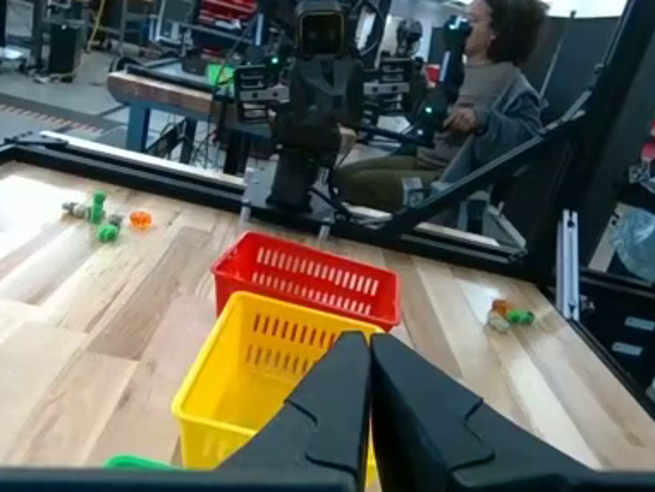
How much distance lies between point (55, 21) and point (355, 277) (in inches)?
214.90

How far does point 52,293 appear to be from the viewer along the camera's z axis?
453mm

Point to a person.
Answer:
[492, 95]

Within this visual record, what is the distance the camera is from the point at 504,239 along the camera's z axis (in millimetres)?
918

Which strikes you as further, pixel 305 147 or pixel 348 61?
pixel 305 147

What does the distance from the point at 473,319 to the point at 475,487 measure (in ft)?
1.947

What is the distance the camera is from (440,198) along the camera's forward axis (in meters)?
0.754

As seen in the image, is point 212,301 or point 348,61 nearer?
point 212,301

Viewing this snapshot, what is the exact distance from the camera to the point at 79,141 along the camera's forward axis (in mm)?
821

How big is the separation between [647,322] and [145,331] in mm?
722

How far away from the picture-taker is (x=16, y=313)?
0.412 metres

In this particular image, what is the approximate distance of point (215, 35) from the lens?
3055 mm

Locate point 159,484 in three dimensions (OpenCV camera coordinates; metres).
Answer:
(-0.010, 0.015, 0.034)

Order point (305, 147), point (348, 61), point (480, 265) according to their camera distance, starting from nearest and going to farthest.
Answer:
point (348, 61) < point (305, 147) < point (480, 265)

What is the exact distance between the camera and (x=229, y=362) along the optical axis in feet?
1.296

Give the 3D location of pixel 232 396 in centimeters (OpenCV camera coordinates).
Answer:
(-6.7, 10.7, 39.3)

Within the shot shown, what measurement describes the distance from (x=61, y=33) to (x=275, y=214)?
519.3 centimetres

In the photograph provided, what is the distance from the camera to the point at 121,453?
31.5 centimetres
